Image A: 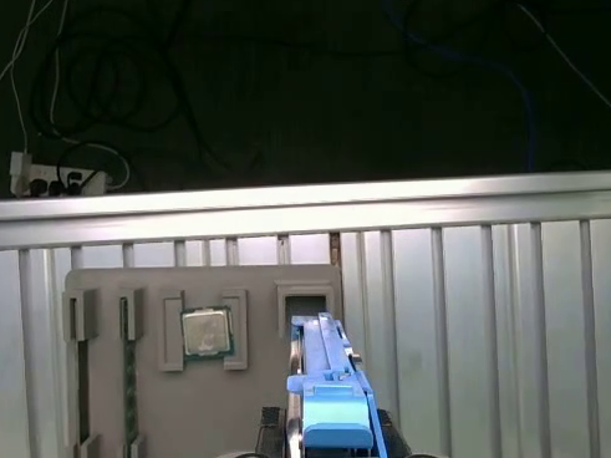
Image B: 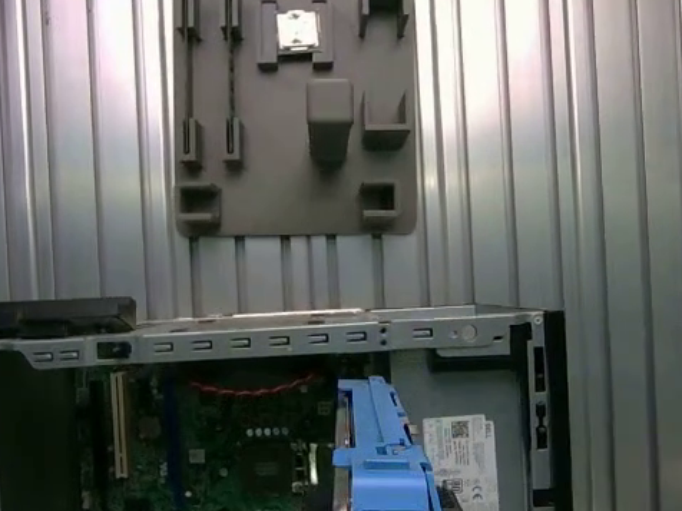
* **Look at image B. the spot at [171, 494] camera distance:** 46.4 centimeters
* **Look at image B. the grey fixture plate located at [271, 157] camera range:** 49.4 centimeters
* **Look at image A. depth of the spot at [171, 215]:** 37.8 centimeters
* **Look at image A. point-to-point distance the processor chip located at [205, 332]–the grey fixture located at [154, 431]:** 8.8 centimeters
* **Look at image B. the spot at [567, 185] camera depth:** 50.6 centimeters
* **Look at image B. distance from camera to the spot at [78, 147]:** 49.9 centimeters
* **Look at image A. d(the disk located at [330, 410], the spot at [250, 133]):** 111.6 centimeters
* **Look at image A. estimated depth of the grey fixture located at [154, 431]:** 36.7 centimeters
